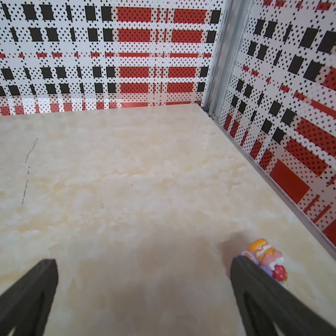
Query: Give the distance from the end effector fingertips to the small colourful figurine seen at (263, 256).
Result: 0.130 m
